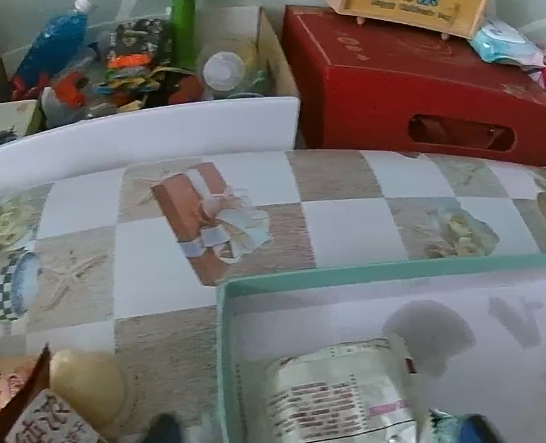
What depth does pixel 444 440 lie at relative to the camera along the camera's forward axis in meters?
0.13

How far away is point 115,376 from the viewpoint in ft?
0.55

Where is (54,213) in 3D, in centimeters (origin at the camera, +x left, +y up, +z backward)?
(15.5, 1.4, -24.4)

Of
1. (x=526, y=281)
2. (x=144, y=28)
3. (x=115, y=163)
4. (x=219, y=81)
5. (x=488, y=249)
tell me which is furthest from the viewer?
(x=144, y=28)

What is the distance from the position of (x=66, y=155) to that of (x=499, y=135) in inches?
17.38

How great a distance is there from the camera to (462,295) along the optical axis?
21.6 cm

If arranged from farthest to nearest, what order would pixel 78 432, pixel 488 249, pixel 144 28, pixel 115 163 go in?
1. pixel 144 28
2. pixel 115 163
3. pixel 488 249
4. pixel 78 432

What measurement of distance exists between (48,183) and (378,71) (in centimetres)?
30.4

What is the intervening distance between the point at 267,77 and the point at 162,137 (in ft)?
0.64

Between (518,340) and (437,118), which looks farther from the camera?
(437,118)

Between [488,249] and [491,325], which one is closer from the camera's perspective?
[491,325]

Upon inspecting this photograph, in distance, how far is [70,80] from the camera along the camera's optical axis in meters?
0.40

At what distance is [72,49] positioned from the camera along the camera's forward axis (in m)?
0.43

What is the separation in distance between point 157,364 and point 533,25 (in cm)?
76.7

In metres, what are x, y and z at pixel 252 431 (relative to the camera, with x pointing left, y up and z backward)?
(0.011, -0.094, -0.155)

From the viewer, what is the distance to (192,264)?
0.22 metres

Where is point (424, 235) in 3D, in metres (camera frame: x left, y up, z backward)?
(-0.102, -0.007, -0.249)

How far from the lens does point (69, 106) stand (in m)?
0.40

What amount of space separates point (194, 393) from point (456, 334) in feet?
0.49

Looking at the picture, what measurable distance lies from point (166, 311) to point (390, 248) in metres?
0.14

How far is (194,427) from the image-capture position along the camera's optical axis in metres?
0.16

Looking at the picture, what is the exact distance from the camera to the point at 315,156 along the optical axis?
0.30 meters

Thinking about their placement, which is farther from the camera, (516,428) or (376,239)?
(376,239)
